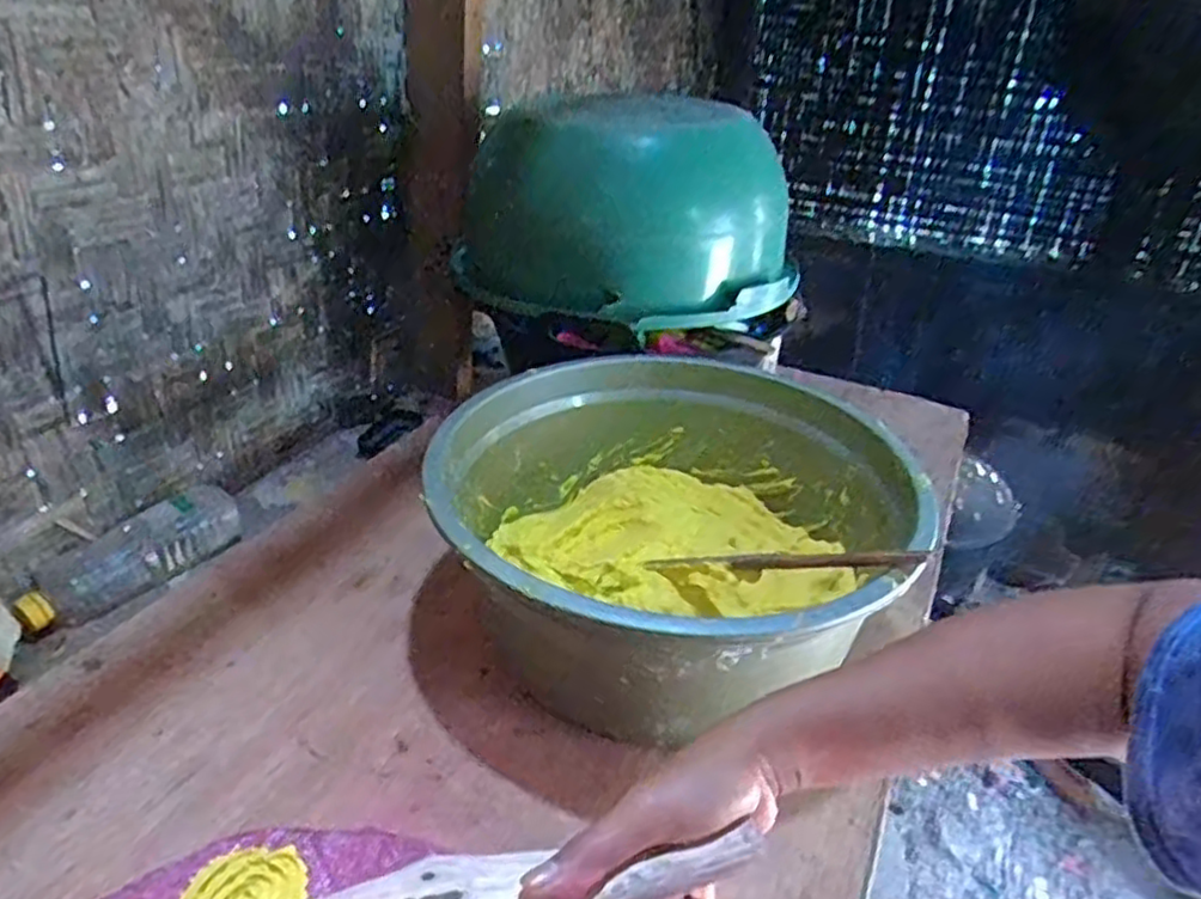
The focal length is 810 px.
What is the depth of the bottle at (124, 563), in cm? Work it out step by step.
Edge pixels: (49, 604), (236, 502)
Actual span: about 23.2 cm
Span in the image = sqrt((236 - 49)^2 + (604 - 502)^2) = 213 px
Depth = focal length * actual span / span in the image = 810 * 23.2 / 213 = 88.2 cm
